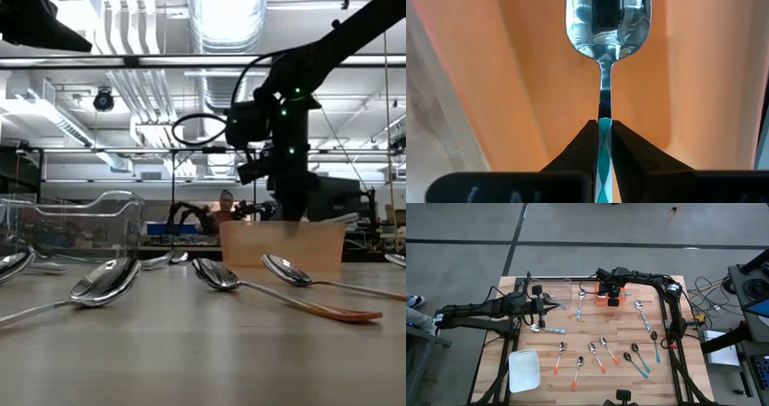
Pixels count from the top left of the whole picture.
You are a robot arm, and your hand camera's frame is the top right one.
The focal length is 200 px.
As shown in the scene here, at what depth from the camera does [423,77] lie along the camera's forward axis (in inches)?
5.08

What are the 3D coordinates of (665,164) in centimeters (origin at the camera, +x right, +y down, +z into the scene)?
(2.4, 2.0, 6.3)

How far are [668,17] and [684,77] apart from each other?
47mm

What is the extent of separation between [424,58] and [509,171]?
101 millimetres

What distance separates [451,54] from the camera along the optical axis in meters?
0.127

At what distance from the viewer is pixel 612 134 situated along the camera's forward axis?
98 millimetres

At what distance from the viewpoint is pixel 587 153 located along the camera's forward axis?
69 millimetres

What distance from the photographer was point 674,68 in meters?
0.152

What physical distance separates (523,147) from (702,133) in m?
0.154

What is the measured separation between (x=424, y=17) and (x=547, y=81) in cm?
8.1

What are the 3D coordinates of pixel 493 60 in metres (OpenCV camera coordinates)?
(-0.062, -0.027, 0.132)

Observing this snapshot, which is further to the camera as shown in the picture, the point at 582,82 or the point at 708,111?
the point at 708,111

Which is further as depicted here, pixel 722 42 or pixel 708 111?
pixel 708 111

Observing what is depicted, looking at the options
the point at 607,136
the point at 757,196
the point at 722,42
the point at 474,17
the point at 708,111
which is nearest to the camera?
the point at 757,196

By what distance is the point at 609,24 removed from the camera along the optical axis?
9.5cm

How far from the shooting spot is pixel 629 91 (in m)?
0.156

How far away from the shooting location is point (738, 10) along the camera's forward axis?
5.64 inches

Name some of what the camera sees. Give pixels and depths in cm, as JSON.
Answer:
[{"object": "spoon", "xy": [607, 17], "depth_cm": 9.4}]
